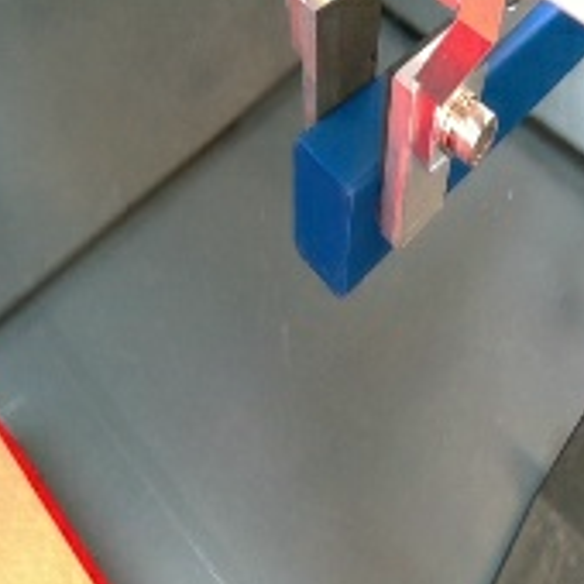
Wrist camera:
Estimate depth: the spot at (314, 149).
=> 139 mm
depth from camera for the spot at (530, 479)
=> 219 mm
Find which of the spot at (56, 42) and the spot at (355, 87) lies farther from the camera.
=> the spot at (56, 42)
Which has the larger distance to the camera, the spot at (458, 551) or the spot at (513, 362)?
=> the spot at (513, 362)
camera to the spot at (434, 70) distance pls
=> 108 mm
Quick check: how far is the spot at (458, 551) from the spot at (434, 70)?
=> 153 mm
